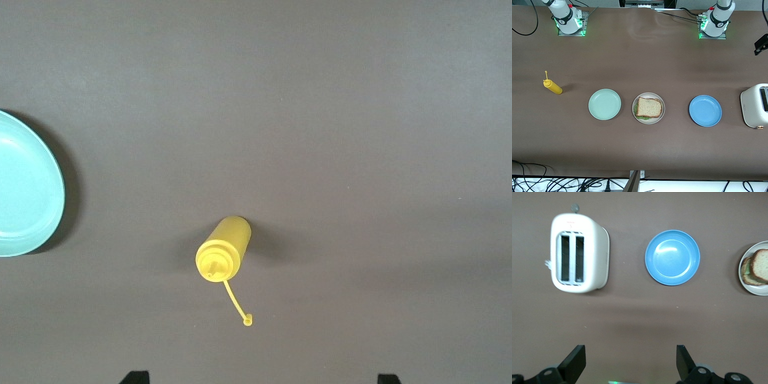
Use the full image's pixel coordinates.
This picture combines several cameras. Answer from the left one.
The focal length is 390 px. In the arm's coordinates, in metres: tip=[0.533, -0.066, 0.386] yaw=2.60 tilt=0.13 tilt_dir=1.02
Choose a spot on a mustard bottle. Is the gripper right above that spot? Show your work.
Mustard bottle: at (221, 249)
Going straight down, the gripper lands at: (281, 215)
Gap right in the picture ≈ -0.060 m
Gap up in the picture ≈ -0.008 m
Picture right, in the arm's axes = (cos(yaw), sin(yaw)) = (cos(2.60), sin(2.60)) = (-0.857, 0.516)
Picture up, in the arm's axes = (-sin(yaw), cos(yaw)) = (-0.516, -0.857)
Move = gap right × picture right + gap up × picture up = -0.060 × (-0.857, 0.516) + (-0.008) × (-0.516, -0.857) = (0.056, -0.024) m
Target = tip + move = (0.533, -0.066) + (0.056, -0.024) = (0.589, -0.090) m
Length of the move = √(0.056² + (-0.024)²) = 0.061 m
Lined up (within 0.02 m)? 0.061 ≥ 0.02, so no
